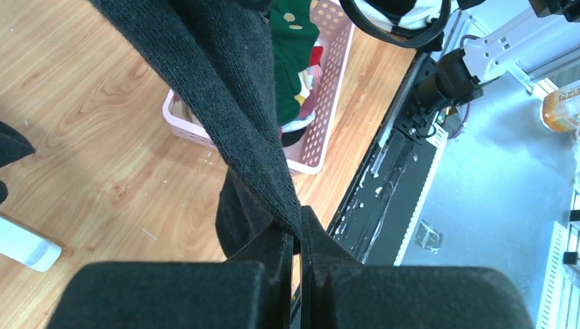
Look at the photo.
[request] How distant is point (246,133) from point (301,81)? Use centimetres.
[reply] Approx. 37.8 centimeters
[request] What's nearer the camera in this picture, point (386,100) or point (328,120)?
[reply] Point (328,120)
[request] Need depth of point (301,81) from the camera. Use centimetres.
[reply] Approx. 45.5 centimeters
